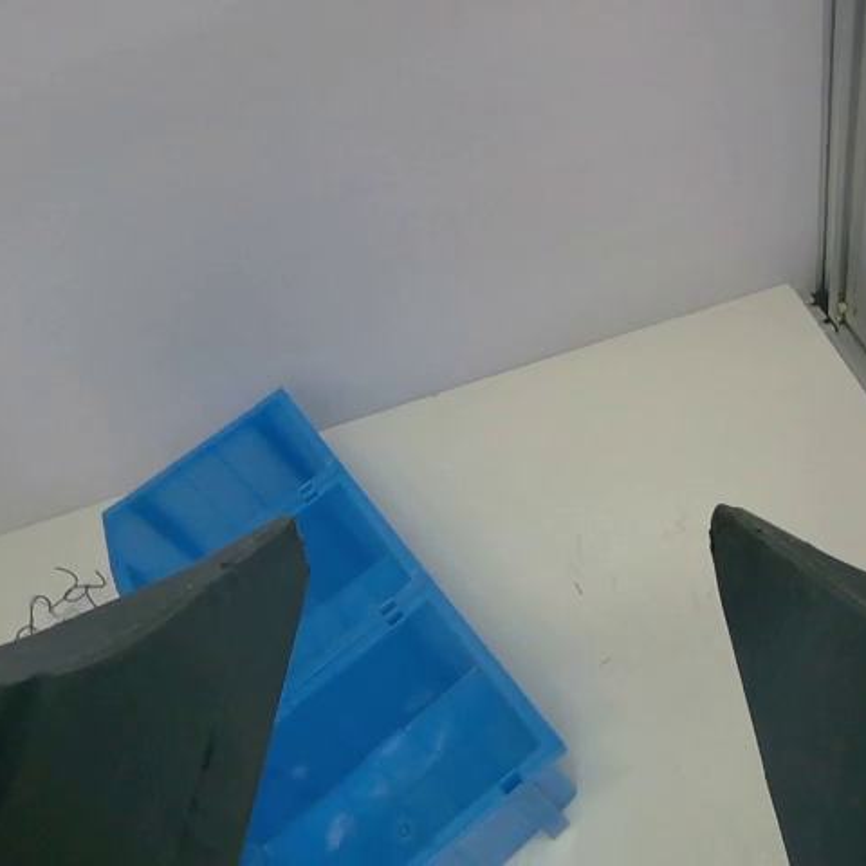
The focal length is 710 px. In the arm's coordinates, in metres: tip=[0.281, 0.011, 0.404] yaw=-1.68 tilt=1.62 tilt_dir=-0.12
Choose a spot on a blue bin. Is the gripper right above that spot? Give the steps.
Blue bin: at (410, 753)
Spot straight below the gripper: below the picture
Offset right in the picture ≈ -0.196 m
Offset up in the picture ≈ 0.093 m
Picture right, in the arm's axes = (cos(yaw), sin(yaw)) = (cos(-1.68), sin(-1.68)) = (-0.109, -0.994)
Picture up, in the arm's axes = (-sin(yaw), cos(yaw)) = (0.994, -0.109)
Move = offset right * picture right + offset up * picture up = -0.196 * (-0.109, -0.994) + 0.093 * (0.994, -0.109) = (0.114, 0.185) m
New position = tip + move = (0.281, 0.011) + (0.114, 0.185) = (0.395, 0.196) m
Distance to move = sqrt(0.114^2 + 0.185^2) = 0.217 m
Lined up (within 0.02 m)? 0.217 >= 0.02, so no
